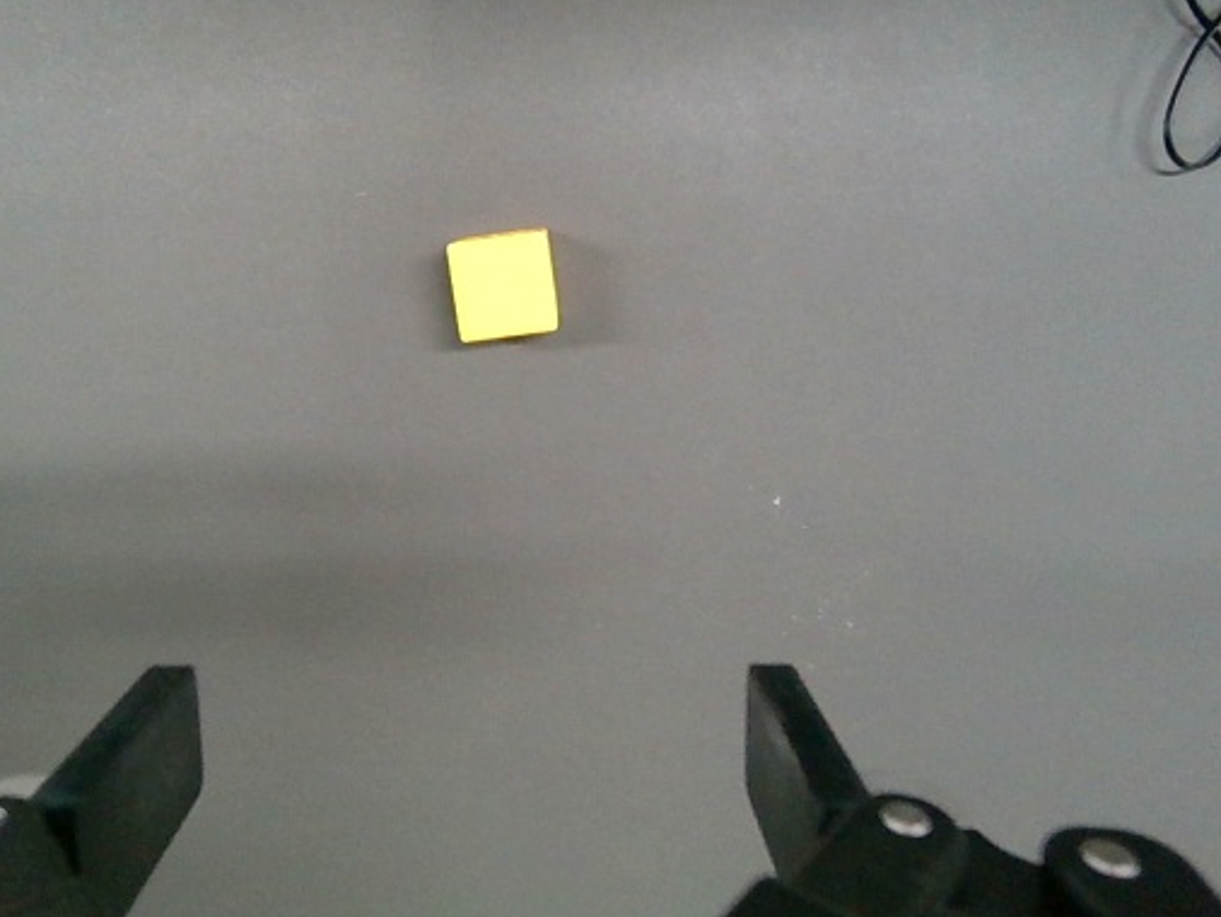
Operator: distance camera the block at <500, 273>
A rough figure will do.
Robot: Its depth is about 46 centimetres.
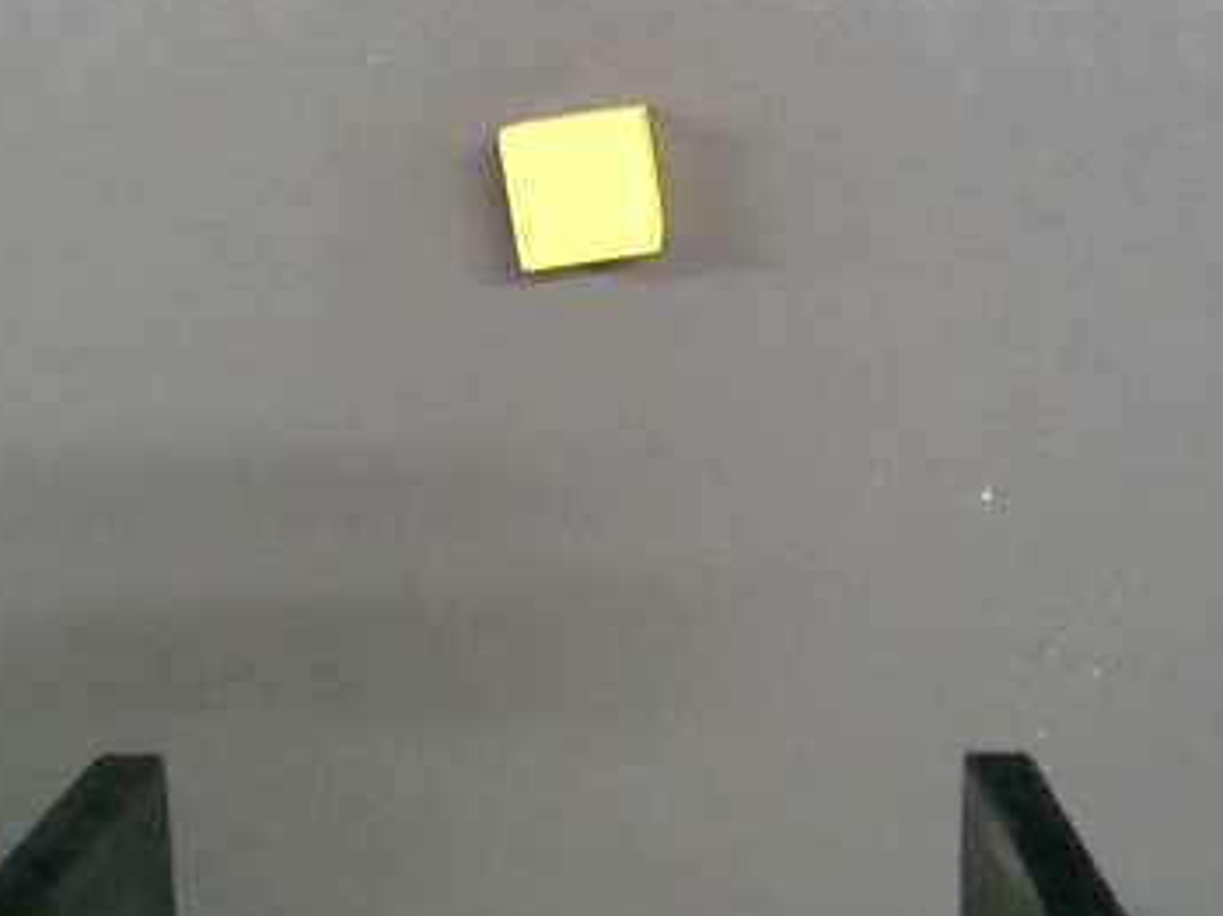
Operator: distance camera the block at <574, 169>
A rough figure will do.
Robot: Its depth is about 46 centimetres.
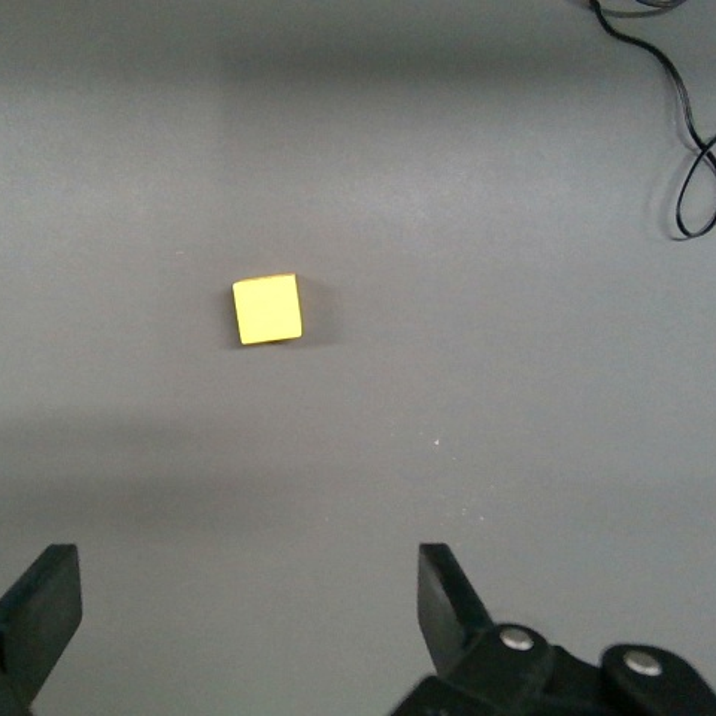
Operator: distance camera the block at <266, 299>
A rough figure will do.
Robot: Its depth is about 46 centimetres.
